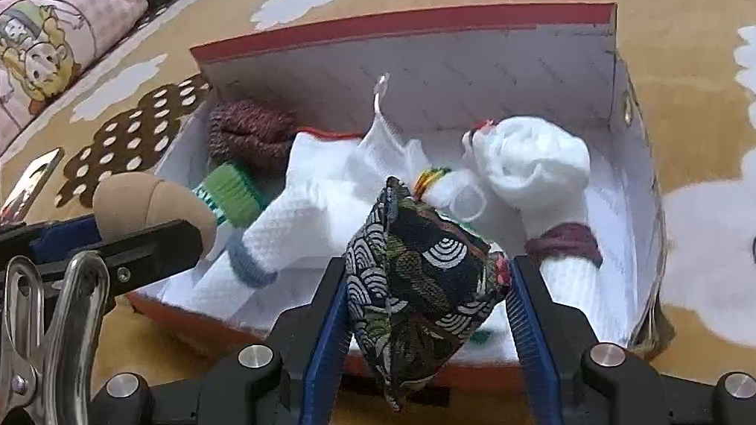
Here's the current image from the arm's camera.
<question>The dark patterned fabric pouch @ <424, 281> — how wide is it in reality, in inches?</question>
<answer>That'd be about 1.3 inches.</answer>
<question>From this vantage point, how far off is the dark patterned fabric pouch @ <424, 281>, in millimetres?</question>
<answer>I'd say 95 millimetres.</answer>
